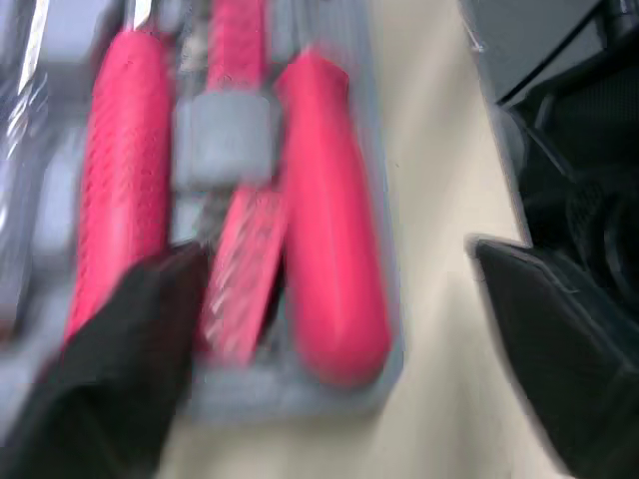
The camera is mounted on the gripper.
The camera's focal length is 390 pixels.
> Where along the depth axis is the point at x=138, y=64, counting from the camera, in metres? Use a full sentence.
From the viewpoint of this photo, the point at x=138, y=64 is 0.110 metres away.
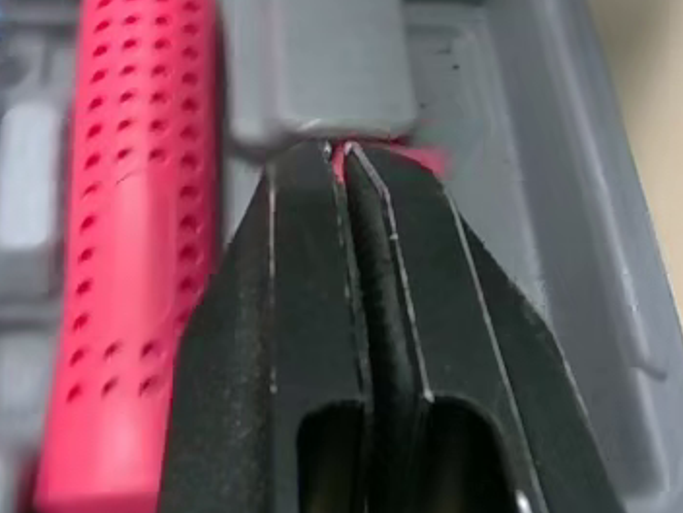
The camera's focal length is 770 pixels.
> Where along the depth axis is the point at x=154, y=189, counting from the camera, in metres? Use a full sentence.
From the viewpoint of this photo, the point at x=154, y=189 is 0.105 metres away.
